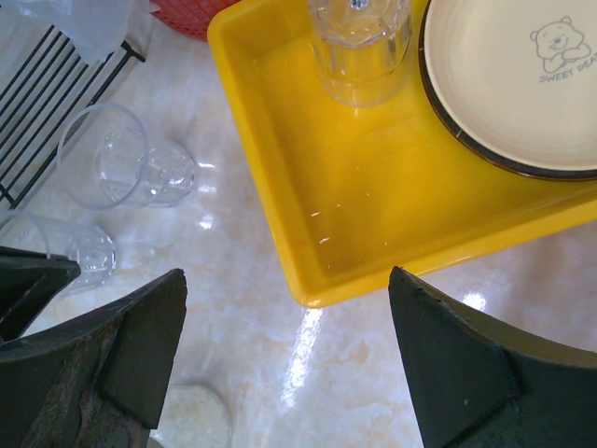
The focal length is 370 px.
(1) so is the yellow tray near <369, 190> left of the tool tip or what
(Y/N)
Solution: N
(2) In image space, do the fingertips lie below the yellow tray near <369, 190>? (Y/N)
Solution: Y
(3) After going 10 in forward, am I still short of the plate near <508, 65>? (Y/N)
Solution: N
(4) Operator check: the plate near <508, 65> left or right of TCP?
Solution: Right
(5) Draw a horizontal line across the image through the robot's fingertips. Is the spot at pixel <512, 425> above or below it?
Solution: Below
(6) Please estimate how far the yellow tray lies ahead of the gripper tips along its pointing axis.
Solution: 5.9 in
